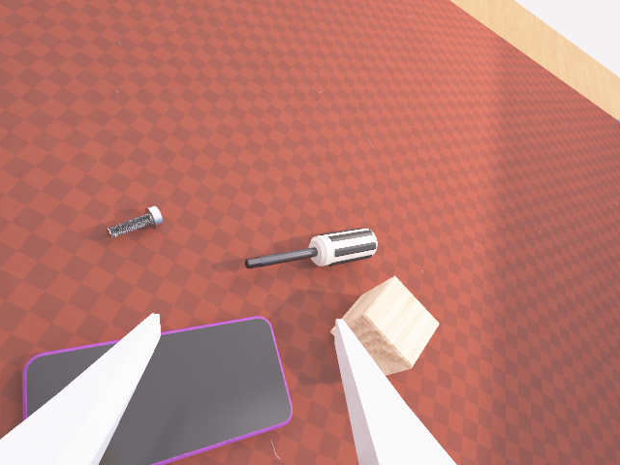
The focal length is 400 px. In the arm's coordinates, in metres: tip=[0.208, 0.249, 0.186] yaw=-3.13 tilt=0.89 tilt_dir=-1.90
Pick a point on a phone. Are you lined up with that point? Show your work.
Phone: at (181, 390)
Going straight down, the gripper lands at: (180, 379)
Gap right in the picture ≈ 0.002 m
Gap up in the picture ≈ -0.006 m
Picture right, in the arm's axes = (cos(yaw), sin(yaw)) = (cos(-3.13), sin(-3.13)) = (-1.000, -0.012)
Picture up, in the arm's axes = (-sin(yaw), cos(yaw)) = (0.012, -1.000)
Move = gap right × picture right + gap up × picture up = 0.002 × (-1.000, -0.012) + (-0.006) × (0.012, -1.000) = (-0.002, 0.006) m
New position = tip + move = (0.208, 0.249) + (-0.002, 0.006) = (0.206, 0.255) m
Distance to move = √((-0.002)² + 0.006²) = 0.006 m
Lined up (within 0.02 m)? 0.006 < 0.02, so yes
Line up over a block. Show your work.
Block: at (390, 325)
Going straight down, the gripper lands at: (180, 379)
Gap right in the picture ≈ 0.126 m
Gap up in the picture ≈ 0.041 m
Picture right, in the arm's axes = (cos(yaw), sin(yaw)) = (cos(-3.13), sin(-3.13)) = (-1.000, -0.012)
Picture up, in the arm's axes = (-sin(yaw), cos(yaw)) = (0.012, -1.000)
Move = gap right × picture right + gap up × picture up = 0.126 × (-1.000, -0.012) + 0.041 × (0.012, -1.000) = (-0.126, -0.043) m
New position = tip + move = (0.208, 0.249) + (-0.126, -0.043) = (0.082, 0.206) m
Distance to move = √((-0.126)² + (-0.043)²) = 0.133 m
Lined up already (within 0.02 m)? 0.133 ≥ 0.02, so no
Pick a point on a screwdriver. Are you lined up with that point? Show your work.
Screwdriver: at (326, 249)
Going straight down, the gripper lands at: (180, 379)
Gap right in the picture ≈ 0.092 m
Gap up in the picture ≈ 0.101 m
Picture right, in the arm's axes = (cos(yaw), sin(yaw)) = (cos(-3.13), sin(-3.13)) = (-1.000, -0.012)
Picture up, in the arm's axes = (-sin(yaw), cos(yaw)) = (0.012, -1.000)
Move = gap right × picture right + gap up × picture up = 0.092 × (-1.000, -0.012) + 0.101 × (0.012, -1.000) = (-0.091, -0.102) m
New position = tip + move = (0.208, 0.249) + (-0.091, -0.102) = (0.117, 0.147) m
Distance to move = √((-0.091)² + (-0.102)²) = 0.137 m
Lined up (within 0.02 m)? 0.137 ≥ 0.02, so no
